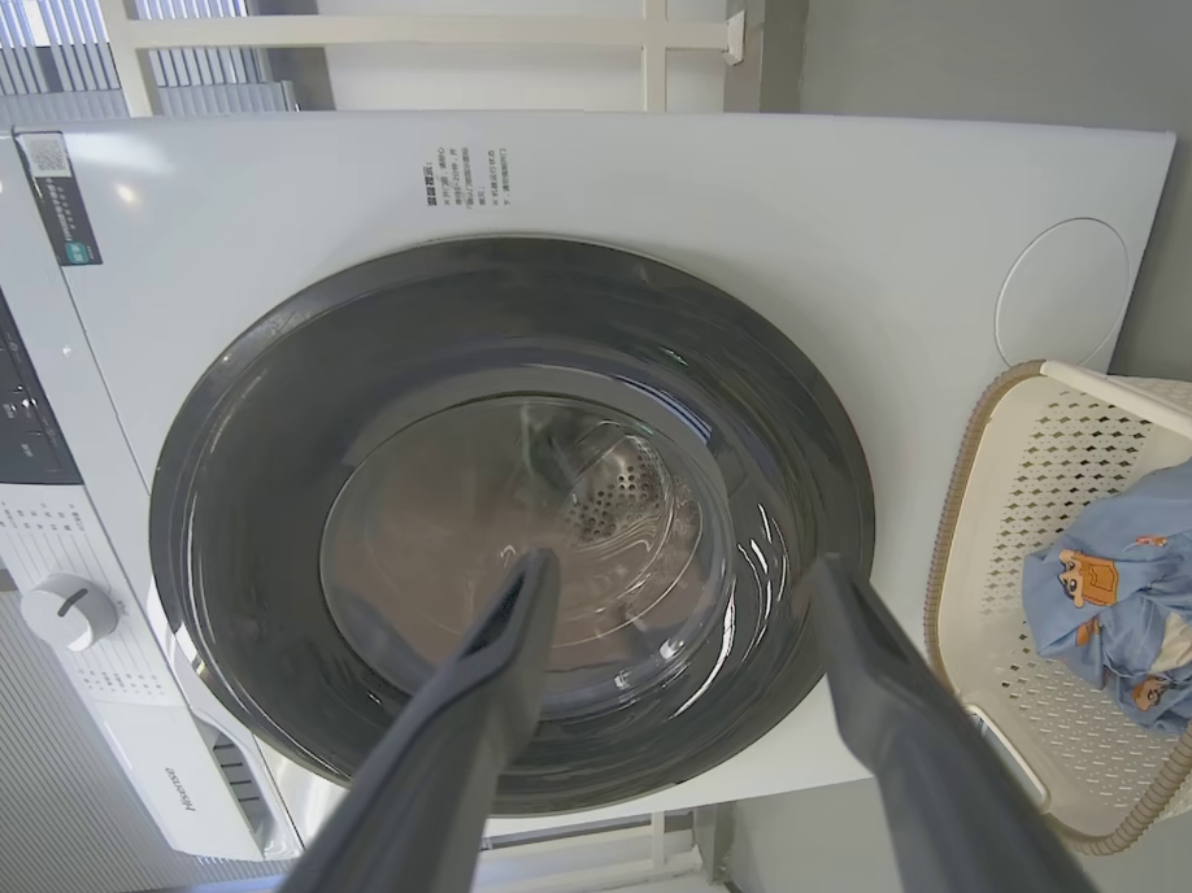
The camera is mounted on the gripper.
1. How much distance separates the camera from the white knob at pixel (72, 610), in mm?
400mm
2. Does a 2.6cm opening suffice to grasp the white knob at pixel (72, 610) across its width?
no
